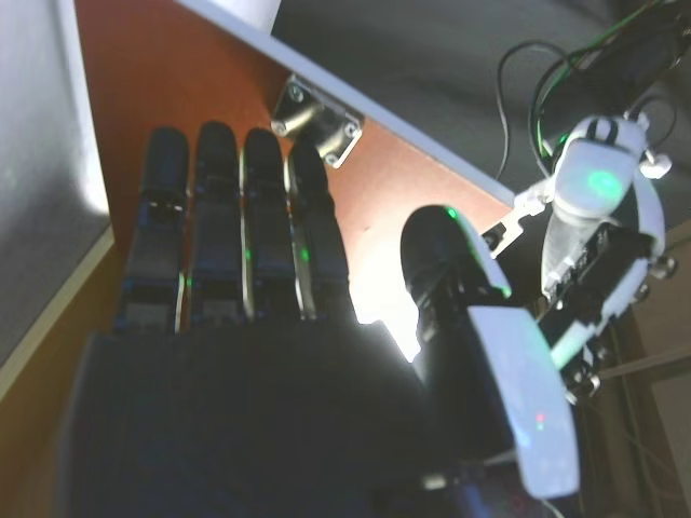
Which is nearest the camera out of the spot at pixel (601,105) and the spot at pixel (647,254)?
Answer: spot at pixel (647,254)
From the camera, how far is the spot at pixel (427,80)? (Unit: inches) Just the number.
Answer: 24.6
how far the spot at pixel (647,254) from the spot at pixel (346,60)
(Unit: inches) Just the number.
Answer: 24.6
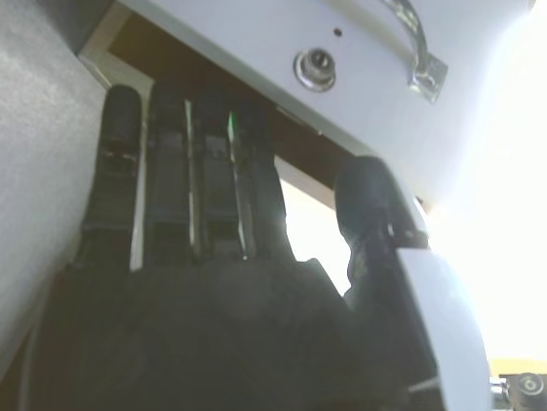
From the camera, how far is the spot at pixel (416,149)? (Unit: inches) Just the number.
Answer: 6.7
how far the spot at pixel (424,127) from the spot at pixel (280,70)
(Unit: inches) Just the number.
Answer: 3.4
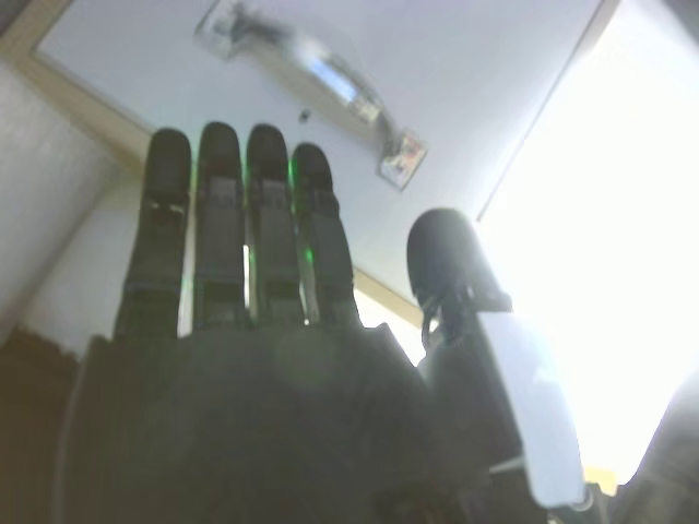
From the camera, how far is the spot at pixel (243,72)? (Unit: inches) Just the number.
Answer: 7.2
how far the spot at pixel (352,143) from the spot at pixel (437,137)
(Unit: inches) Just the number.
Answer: 2.1
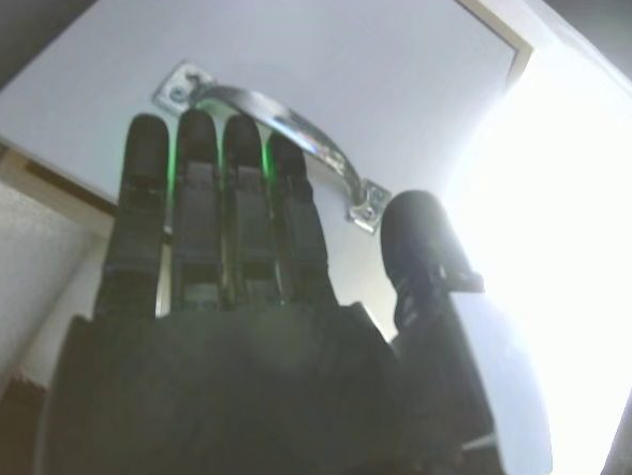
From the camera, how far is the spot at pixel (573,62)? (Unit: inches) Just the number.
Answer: 18.8
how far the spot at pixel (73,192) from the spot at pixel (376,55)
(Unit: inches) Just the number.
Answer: 8.6
